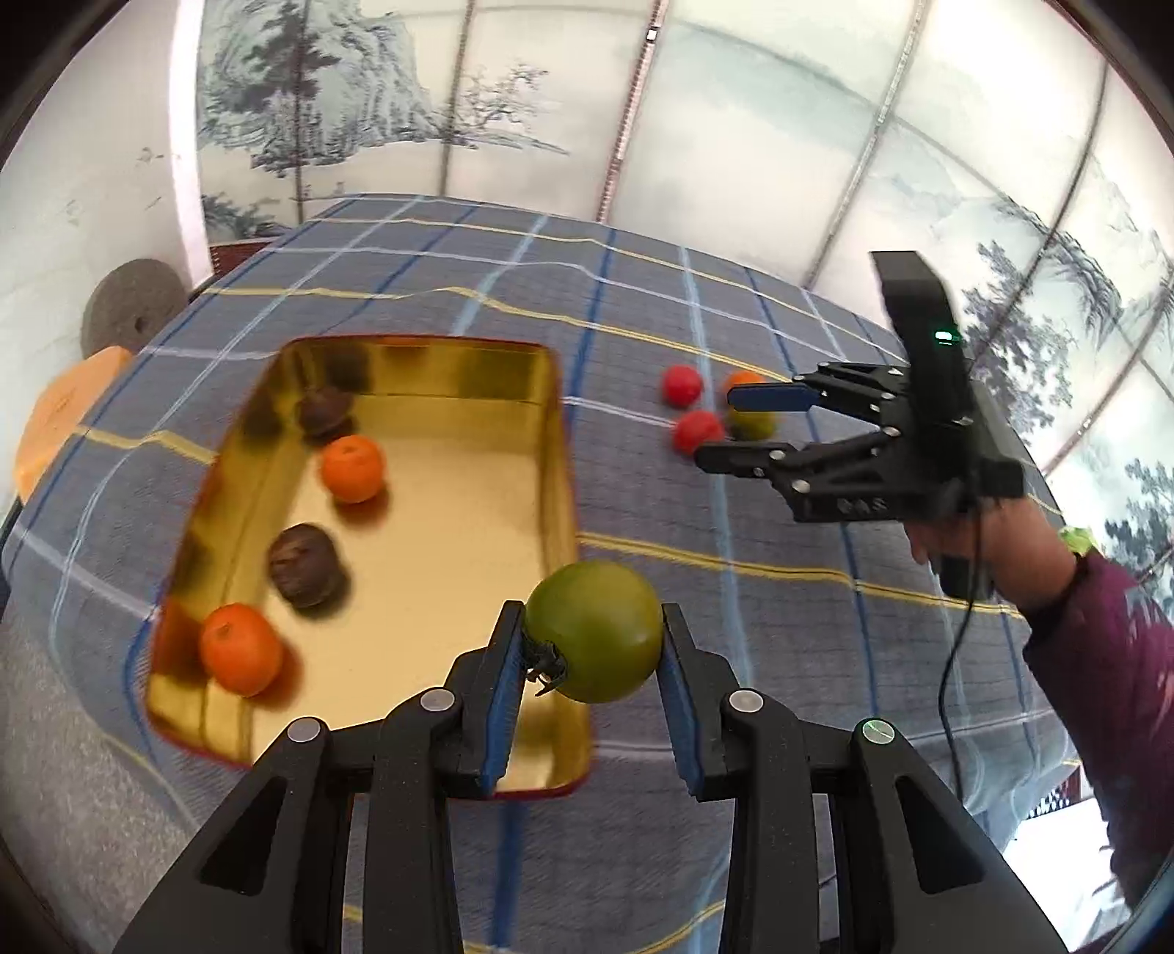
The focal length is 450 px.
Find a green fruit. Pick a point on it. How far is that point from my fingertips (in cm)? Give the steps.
Where the fingertips would meet: pixel (588, 612), depth ≈ 13.1 cm
Green fruit: pixel (596, 610), depth ≈ 10.0 cm
Ahead = object depth - fingertip depth = 10.0 - 13.1 = -3.1 cm
Right of the fingertips ≈ 0.2 cm
Down from the fingertips ≈ -0.8 cm
Distance = √(ahead² + right² + down²) = √((-3.1)² + 0.2² + (-0.8)²) = 3.2 cm
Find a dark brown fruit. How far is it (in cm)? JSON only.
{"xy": [307, 574], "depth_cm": 17.1}
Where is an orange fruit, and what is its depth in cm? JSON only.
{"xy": [348, 468], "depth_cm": 20.5}
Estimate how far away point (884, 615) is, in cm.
25.0
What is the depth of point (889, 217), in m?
0.685
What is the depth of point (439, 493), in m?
0.240
